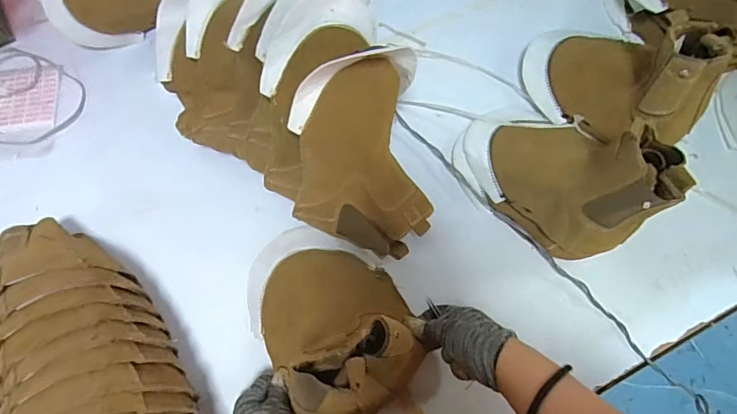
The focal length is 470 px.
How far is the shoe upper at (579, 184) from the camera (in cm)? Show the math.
Edge pixels: (494, 178), (695, 184)
True span ≈ 24.9 cm
Apparent span = √((695 − 494)² + (184 − 178)²) = 201 px
Depth = focal length × true span / apparent span = 470 × 24.9 / 201 = 58.2 cm
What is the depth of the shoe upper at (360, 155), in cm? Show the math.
Edge pixels: (367, 50), (394, 258)
True span ≈ 25.4 cm
Apparent span = √((394 − 367)² + (258 − 50)²) = 210 px
Depth = focal length × true span / apparent span = 470 × 25.4 / 210 = 56.8 cm
